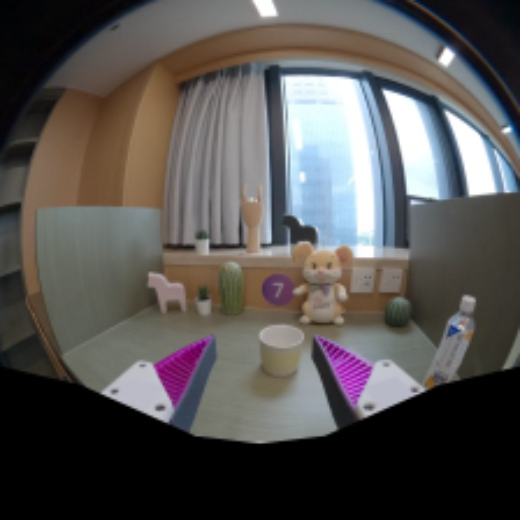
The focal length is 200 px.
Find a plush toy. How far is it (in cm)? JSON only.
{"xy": [321, 270], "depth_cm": 56.9}
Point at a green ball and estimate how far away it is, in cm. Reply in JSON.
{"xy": [398, 312], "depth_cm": 51.1}
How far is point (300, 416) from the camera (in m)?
0.260
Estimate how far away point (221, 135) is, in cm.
97.6
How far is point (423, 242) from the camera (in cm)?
48.8
